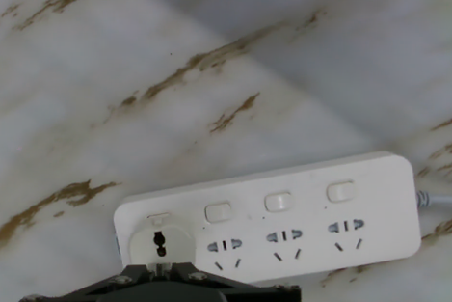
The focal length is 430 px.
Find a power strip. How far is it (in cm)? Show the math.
Pixel: (320, 216)
Opposite edges: (121, 251), (414, 200)
Size in the image = sqrt((414 - 121)^2 + (251 - 200)^2) = 297 px
True size ≈ 20.7 cm
Depth = focal length * true size / size in the image = 430 * 20.7 / 297 = 30.0 cm
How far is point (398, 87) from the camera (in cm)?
31.7
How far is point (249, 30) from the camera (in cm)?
31.7
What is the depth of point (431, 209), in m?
0.327
